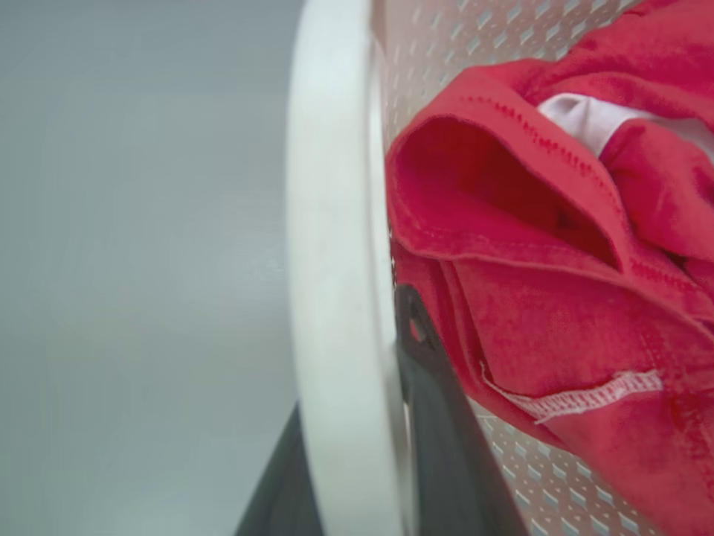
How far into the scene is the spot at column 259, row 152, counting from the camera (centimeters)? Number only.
22.4
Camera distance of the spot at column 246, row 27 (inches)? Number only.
8.7
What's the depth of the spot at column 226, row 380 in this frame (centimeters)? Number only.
22.3
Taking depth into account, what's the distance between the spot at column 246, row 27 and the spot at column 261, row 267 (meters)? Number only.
0.143
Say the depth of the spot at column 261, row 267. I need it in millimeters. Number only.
226
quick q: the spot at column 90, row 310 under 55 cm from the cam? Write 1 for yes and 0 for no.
1
